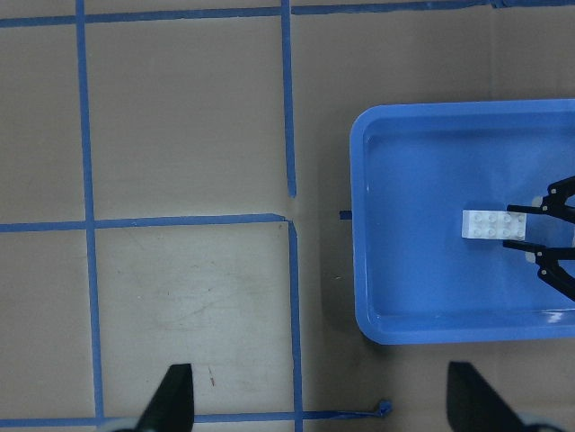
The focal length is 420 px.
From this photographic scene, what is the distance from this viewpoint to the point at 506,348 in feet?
1.631

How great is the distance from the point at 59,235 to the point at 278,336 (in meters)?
0.287

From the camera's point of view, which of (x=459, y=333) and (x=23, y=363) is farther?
(x=23, y=363)

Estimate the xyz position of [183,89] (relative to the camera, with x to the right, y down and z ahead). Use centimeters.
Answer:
(-12.5, -15.1, 49.1)

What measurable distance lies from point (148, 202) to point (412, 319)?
342mm

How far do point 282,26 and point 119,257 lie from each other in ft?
1.098

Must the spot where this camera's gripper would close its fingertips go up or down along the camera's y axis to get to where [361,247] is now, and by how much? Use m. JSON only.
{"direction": "up", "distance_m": 0.025}

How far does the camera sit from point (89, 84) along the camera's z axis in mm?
492

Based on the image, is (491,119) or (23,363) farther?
(23,363)

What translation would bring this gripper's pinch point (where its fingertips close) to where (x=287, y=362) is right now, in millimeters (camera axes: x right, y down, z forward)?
(-16, 116, 340)

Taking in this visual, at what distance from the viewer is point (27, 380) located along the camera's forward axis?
0.504 m

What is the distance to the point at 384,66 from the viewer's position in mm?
488

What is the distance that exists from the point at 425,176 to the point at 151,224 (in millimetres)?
329

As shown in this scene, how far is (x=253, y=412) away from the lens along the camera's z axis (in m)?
0.503

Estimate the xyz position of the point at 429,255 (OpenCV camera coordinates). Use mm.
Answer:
(165, 44, 494)

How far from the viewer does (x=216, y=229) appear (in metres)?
0.496

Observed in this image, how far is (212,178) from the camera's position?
1.621 feet

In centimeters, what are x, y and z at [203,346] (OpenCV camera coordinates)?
(-10.4, 15.4, 50.1)

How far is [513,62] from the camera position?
1.594 feet

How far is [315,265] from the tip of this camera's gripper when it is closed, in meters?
0.336

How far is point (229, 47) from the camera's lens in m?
0.489

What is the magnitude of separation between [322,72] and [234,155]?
0.465 feet

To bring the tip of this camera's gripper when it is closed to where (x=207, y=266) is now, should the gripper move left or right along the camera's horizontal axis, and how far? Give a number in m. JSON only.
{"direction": "left", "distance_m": 0.110}

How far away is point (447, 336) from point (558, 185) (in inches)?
7.76
